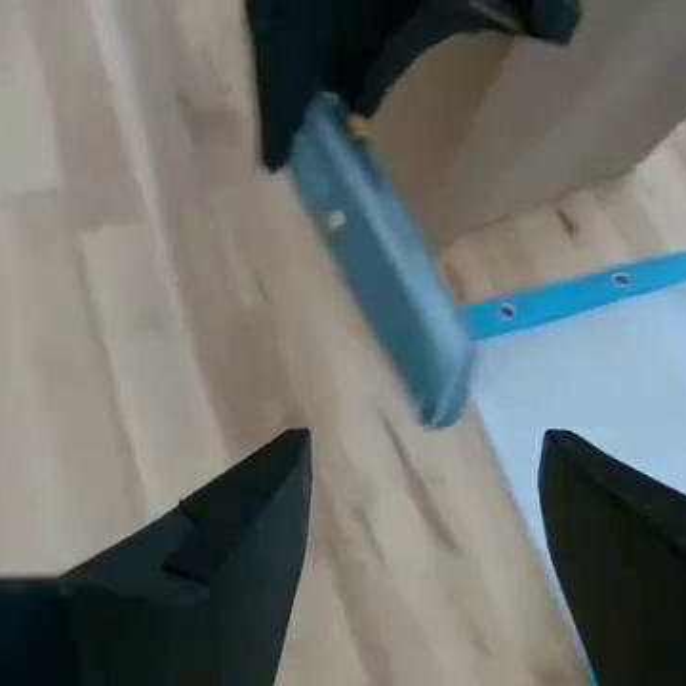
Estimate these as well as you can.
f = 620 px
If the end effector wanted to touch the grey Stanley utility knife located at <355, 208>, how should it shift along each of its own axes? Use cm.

left 1.4, up 3.0, forward 9.0

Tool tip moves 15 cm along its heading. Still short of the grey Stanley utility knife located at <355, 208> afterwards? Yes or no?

No

